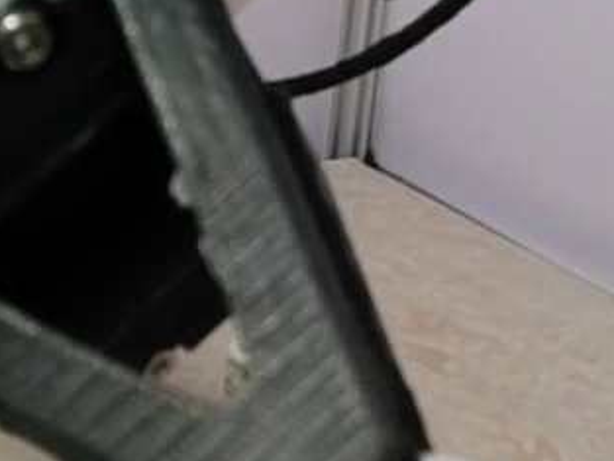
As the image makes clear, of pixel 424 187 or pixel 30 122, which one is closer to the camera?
pixel 30 122

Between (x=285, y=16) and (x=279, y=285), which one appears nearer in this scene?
(x=279, y=285)

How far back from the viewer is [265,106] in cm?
10.1

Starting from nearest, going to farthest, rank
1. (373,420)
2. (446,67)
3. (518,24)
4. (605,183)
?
(373,420), (605,183), (518,24), (446,67)

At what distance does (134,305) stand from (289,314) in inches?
2.32

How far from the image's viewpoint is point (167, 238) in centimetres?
14.9

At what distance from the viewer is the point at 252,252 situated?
9.4 cm

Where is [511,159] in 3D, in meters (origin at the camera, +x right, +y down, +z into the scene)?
(0.178, -0.062, 0.864)

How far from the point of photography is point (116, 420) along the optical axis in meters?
0.09

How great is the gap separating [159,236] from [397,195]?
29.76 inches

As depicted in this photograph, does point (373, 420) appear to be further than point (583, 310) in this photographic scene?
No

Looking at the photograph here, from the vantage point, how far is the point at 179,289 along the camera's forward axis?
145mm

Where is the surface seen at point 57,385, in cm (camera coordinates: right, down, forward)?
(-2.3, 1.4, 9.2)

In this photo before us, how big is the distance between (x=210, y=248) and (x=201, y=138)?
11 millimetres

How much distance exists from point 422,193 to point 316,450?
882mm

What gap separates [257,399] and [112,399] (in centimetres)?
1.4

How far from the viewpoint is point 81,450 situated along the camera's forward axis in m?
0.09

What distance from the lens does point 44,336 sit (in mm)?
95

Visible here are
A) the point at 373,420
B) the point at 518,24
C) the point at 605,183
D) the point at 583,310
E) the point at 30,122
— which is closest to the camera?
the point at 373,420

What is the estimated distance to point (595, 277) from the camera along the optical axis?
801 millimetres

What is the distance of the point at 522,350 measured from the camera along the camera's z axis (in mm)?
651

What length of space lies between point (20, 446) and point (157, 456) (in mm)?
447

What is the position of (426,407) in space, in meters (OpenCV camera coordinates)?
(0.070, 0.103, 0.575)
